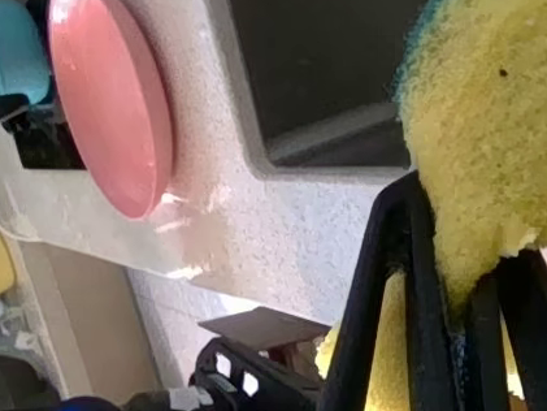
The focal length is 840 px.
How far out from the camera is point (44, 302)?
4.622 ft

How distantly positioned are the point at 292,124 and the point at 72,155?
40.3cm

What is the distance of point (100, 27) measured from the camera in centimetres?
69.1

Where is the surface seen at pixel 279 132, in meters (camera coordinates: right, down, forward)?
(0.006, -0.051, 0.593)

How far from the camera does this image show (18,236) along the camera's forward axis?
1325 millimetres

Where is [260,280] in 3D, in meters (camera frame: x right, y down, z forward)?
(-0.009, 0.056, 0.622)

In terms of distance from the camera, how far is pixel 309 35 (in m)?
0.604

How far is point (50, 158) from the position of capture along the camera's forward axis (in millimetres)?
1018

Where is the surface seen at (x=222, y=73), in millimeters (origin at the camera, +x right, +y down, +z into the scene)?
(-33, -89, 579)

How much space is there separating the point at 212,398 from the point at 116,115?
25.6 centimetres

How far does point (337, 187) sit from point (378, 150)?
0.179 ft

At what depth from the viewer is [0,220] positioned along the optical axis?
4.602ft

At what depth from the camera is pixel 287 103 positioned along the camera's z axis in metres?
0.596

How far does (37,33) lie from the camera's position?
0.860 metres

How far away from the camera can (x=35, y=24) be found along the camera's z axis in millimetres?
861
